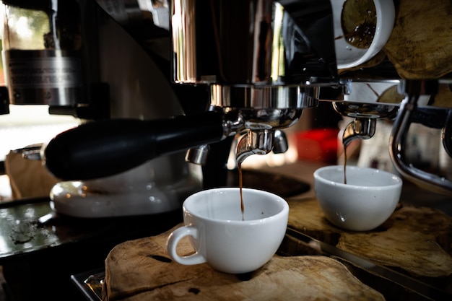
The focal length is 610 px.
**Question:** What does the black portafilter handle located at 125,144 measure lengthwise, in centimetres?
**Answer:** 12.8cm

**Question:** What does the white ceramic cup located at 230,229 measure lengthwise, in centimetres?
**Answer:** 10.6cm

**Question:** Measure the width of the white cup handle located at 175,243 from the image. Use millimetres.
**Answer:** 29mm

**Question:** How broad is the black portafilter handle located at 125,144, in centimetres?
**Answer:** 3.5cm

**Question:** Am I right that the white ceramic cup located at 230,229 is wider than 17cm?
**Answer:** no

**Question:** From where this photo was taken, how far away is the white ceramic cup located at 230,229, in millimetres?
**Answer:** 517mm

